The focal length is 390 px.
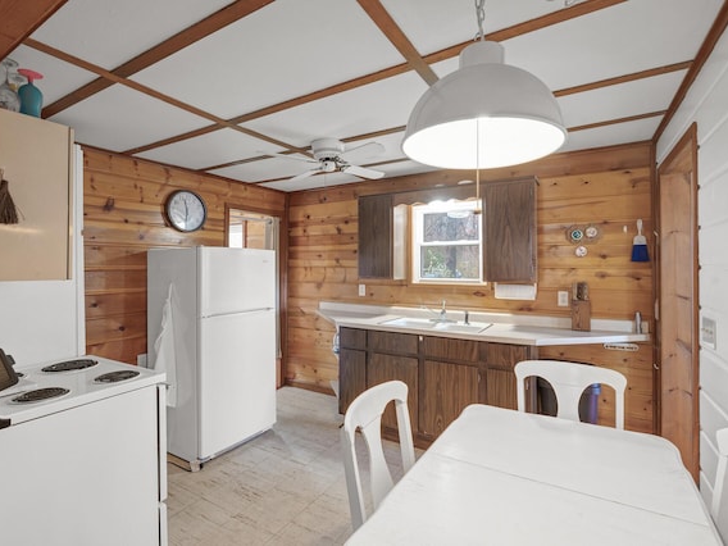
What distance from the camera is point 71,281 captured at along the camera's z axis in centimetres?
229

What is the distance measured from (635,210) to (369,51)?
7.65 ft

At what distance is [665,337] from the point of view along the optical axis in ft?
8.32

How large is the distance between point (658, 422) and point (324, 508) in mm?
2331

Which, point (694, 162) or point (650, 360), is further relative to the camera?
point (650, 360)

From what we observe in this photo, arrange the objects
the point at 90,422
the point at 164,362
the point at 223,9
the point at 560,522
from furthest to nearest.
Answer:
the point at 164,362 → the point at 90,422 → the point at 223,9 → the point at 560,522

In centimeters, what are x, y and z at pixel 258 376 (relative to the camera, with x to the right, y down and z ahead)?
(-86, 84, 321)

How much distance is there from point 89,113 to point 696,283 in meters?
3.23

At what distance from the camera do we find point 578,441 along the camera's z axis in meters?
1.51

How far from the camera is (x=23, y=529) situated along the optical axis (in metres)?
1.43

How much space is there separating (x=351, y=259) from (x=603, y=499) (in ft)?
10.6

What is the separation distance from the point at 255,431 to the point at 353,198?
7.83ft

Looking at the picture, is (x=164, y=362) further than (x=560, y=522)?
Yes

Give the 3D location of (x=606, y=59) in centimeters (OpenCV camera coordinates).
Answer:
(104, -91, 167)

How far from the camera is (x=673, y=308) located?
2554mm

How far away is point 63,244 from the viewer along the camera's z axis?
188 centimetres

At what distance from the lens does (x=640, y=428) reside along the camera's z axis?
2.84 m

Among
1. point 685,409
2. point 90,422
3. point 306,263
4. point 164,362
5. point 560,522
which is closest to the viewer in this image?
point 560,522

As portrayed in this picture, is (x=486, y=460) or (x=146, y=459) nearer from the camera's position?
(x=486, y=460)

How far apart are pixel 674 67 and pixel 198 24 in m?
2.01

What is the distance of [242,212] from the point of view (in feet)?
13.6

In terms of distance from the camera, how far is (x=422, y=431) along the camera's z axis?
9.88 ft

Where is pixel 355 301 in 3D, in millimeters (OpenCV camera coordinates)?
(-88, 304, 4145)
